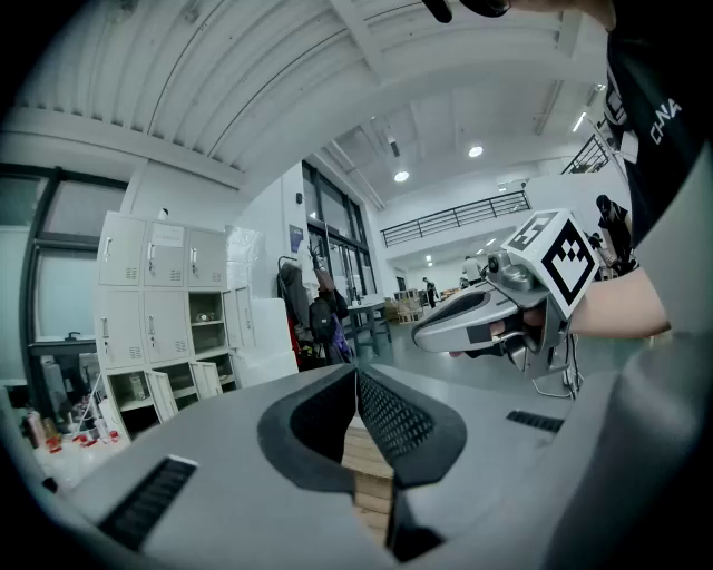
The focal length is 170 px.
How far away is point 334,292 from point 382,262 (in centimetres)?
440.2

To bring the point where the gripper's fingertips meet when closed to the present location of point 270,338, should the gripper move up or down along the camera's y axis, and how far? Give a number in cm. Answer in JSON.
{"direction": "down", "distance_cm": 43.8}

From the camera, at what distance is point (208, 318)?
113.5 centimetres

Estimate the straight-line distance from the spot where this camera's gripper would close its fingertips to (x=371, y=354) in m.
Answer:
2.71

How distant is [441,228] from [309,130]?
626.1 centimetres

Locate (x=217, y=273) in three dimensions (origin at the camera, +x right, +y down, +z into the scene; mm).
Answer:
(-1068, -72, 1087)

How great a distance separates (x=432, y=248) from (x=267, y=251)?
6.10 m

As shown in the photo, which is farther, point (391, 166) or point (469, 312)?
point (391, 166)

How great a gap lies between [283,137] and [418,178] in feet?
21.19

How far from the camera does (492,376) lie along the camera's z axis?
1.27 meters

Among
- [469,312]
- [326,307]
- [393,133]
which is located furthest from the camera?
[393,133]

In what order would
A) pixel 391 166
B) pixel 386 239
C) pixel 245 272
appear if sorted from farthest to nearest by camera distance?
pixel 386 239
pixel 391 166
pixel 245 272

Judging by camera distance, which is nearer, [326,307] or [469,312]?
[469,312]

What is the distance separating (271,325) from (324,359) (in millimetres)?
1069

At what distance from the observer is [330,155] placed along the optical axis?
4.21 meters

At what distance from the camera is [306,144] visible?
4.717 feet

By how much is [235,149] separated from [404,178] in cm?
625.0

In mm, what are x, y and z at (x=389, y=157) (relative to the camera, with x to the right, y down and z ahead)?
(1130, -4313, 4971)

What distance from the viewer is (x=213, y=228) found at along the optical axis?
57.79 inches

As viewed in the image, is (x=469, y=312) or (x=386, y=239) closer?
(x=469, y=312)

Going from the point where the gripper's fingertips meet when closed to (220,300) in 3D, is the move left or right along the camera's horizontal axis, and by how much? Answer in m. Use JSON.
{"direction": "left", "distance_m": 1.182}

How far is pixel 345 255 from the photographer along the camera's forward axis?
477.6 centimetres

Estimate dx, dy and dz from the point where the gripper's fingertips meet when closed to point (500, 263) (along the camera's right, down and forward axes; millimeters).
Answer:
(150, -75, 41)

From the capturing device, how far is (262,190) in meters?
1.93

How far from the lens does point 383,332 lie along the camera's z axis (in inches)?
117.79

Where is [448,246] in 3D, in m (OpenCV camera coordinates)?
(3.688, -1.452, 6.211)

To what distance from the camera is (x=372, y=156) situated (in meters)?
4.83
